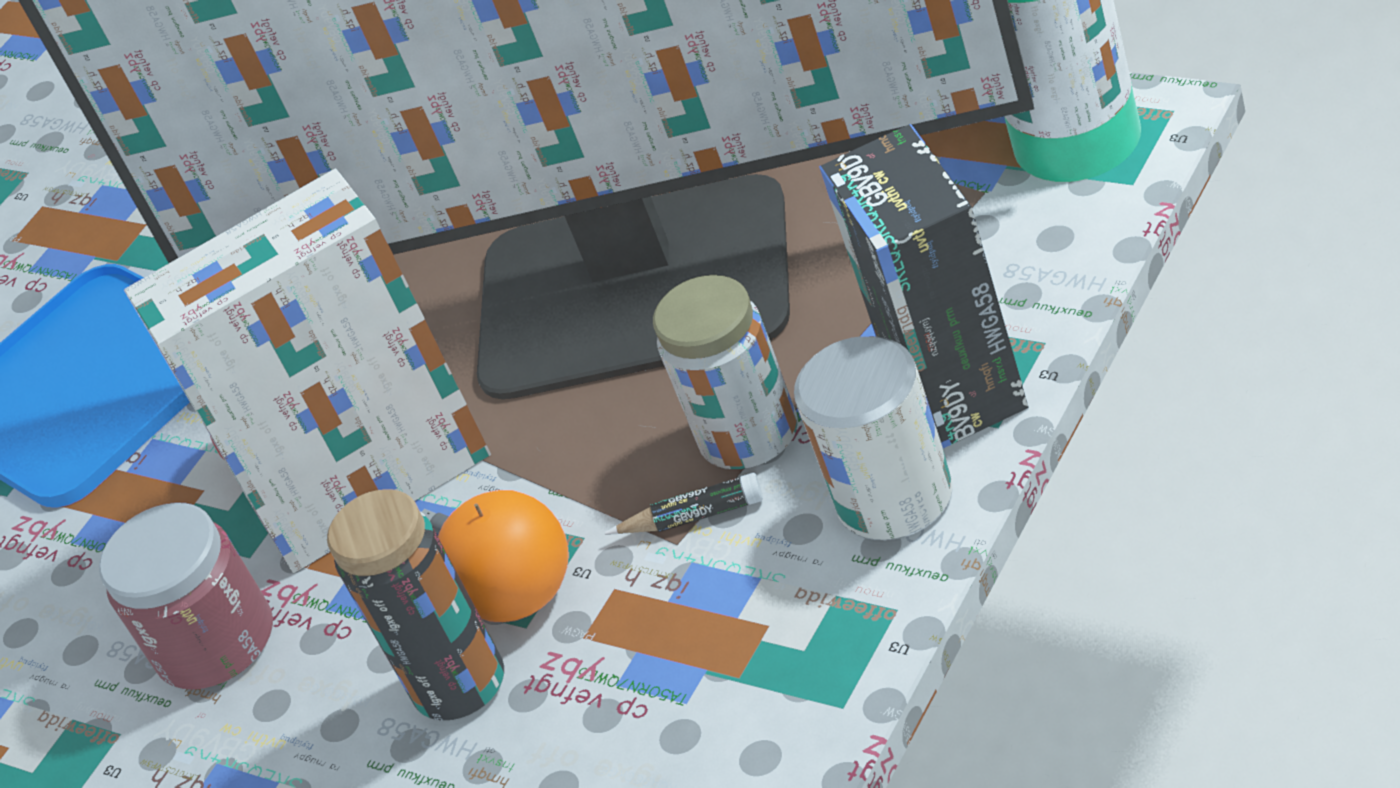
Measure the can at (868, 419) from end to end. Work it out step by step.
Real size ≈ 12.6 cm
Opposite edges: (840, 341), (910, 534)
Size in pixels = √((910 − 840)² + (534 − 341)²) = 205 px
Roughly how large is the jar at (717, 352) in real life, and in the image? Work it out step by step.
Real size ≈ 12.6 cm
Opposite edges: (688, 281), (762, 462)
Size in pixels = √((762 − 688)² + (462 − 281)²) = 196 px
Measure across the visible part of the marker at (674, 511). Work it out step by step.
Real size ≈ 10.3 cm
Opposite edges: (604, 533), (759, 486)
Size in pixels = √((759 − 604)² + (533 − 486)²) = 162 px
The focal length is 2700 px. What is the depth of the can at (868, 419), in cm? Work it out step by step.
Depth = focal length × real size ÷ size in pixels = 2700 × 12.6 ÷ 205 = 166.0 cm
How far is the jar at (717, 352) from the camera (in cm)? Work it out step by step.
Depth = focal length × real size ÷ size in pixels = 2700 × 12.6 ÷ 196 = 173.6 cm
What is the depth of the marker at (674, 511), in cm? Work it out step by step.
Depth = focal length × real size ÷ size in pixels = 2700 × 10.3 ÷ 162 = 171.7 cm
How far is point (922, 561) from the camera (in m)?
1.62
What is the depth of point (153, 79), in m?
1.73
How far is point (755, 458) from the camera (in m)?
1.71
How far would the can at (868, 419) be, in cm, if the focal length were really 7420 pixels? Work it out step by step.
Depth = focal length × real size ÷ size in pixels = 7420 × 12.6 ÷ 205 = 456.1 cm
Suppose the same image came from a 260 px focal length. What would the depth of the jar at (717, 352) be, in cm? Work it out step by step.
Depth = focal length × real size ÷ size in pixels = 260 × 12.6 ÷ 196 = 16.7 cm
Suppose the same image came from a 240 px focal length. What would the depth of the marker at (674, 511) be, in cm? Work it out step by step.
Depth = focal length × real size ÷ size in pixels = 240 × 10.3 ÷ 162 = 15.3 cm
